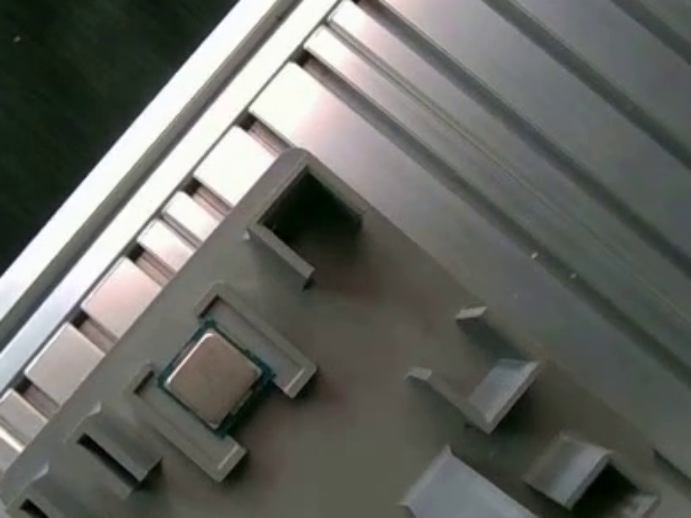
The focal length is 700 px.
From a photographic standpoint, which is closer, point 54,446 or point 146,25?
point 54,446

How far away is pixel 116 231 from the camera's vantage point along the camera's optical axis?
0.316m

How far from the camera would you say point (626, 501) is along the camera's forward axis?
287 mm

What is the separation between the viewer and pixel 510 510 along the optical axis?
210 millimetres

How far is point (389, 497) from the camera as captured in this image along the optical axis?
307 mm

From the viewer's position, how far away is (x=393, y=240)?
31.9 cm

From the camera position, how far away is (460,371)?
1.032 ft

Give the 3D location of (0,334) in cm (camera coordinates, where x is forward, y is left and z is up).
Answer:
(30.9, 15.8, -3.5)

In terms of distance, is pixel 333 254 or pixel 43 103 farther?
pixel 43 103

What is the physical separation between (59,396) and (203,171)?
12.2 centimetres

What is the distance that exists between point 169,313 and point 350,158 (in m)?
0.108

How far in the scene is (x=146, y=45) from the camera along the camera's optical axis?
117.6 centimetres

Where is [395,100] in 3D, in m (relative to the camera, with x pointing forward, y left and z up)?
(0.332, -0.022, 0.073)

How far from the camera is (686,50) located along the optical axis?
13.57 inches

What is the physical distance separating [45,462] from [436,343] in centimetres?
18.1

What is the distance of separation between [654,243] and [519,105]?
89mm

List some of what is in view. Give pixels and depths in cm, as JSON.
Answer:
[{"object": "cpu", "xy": [212, 376], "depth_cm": 29.3}, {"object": "ribbed aluminium worktop", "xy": [645, 128], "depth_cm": 34.1}, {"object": "grey fixture plate", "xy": [379, 463], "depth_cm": 30.8}]

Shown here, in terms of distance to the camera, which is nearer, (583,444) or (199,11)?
(583,444)
